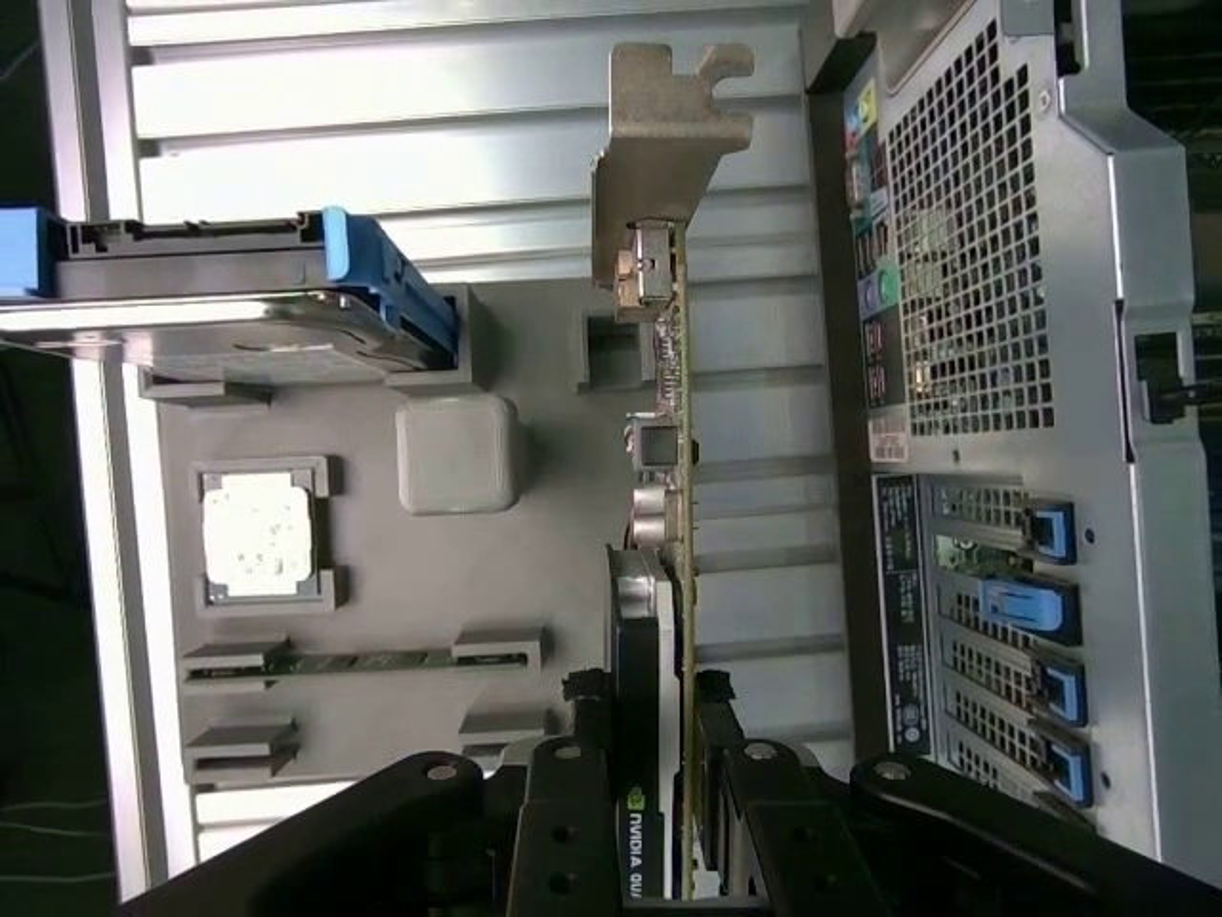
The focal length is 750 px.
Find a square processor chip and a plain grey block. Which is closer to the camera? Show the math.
Square processor chip: at (258, 532), depth ≈ 30.4 cm
Plain grey block: at (461, 451), depth ≈ 18.3 cm
Comparison: 18.3 < 30.4
Answer: plain grey block
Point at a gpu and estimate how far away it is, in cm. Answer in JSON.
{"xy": [673, 440], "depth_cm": 15.5}
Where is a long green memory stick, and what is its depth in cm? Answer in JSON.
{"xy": [363, 658], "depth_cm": 31.3}
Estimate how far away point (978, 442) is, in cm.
22.7
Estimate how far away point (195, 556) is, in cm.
32.1
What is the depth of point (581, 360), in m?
0.283
